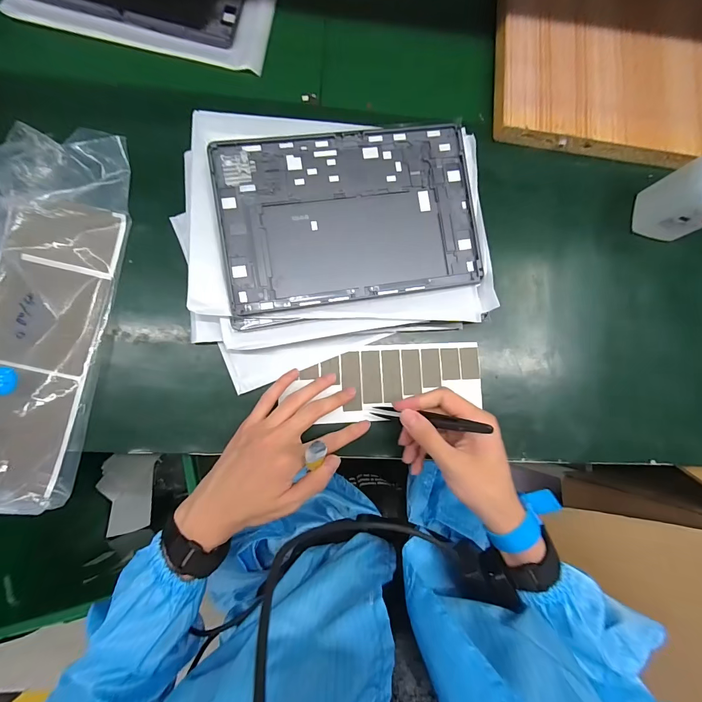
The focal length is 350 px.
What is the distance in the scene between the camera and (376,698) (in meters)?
0.195

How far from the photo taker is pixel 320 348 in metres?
0.372

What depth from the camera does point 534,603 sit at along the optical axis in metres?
0.303

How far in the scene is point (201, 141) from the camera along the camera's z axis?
0.332 metres

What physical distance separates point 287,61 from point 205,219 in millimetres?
234

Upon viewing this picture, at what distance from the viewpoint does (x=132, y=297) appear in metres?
0.358

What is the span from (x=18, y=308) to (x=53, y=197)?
10.8cm

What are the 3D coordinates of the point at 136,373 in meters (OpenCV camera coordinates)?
(-0.218, 0.023, 0.355)

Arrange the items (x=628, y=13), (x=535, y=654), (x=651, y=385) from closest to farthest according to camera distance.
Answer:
1. (x=535, y=654)
2. (x=651, y=385)
3. (x=628, y=13)

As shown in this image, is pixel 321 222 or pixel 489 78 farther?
pixel 489 78

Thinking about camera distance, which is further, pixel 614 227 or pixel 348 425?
pixel 614 227

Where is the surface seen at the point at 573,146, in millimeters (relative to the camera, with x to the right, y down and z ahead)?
(260, -240, 411)

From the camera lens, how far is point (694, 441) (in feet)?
1.309

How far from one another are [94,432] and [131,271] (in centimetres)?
16.5

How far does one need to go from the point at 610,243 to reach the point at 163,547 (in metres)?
0.575

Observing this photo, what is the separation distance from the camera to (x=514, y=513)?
298 mm

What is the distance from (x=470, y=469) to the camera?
29.2 centimetres

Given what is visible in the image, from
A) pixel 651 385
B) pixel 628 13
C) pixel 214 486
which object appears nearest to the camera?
pixel 214 486

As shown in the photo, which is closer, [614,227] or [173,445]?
[173,445]

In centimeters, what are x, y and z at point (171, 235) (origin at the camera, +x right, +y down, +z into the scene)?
(-18.7, -12.1, 36.6)

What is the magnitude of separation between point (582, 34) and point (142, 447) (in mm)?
688

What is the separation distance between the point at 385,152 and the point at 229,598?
0.575 meters

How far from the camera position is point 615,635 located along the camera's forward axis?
0.297m
